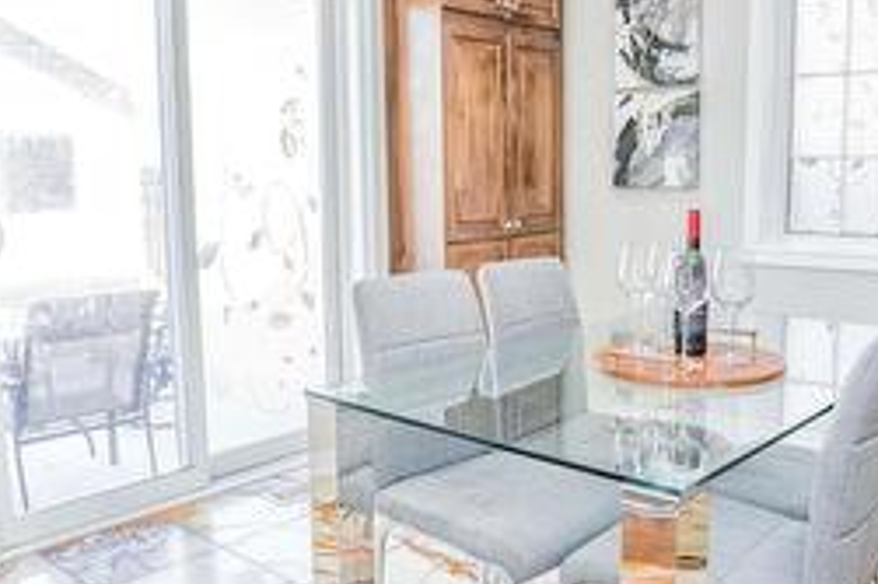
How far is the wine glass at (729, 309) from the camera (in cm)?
224.4
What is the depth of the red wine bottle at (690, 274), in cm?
210.3
